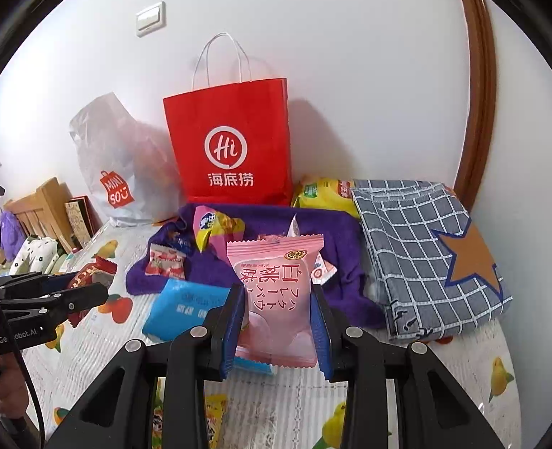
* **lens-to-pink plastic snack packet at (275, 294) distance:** 10.5 centimeters
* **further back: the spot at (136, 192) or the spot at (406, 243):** the spot at (136, 192)
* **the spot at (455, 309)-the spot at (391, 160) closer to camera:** the spot at (455, 309)
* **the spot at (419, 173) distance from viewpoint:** 46.9 centimeters
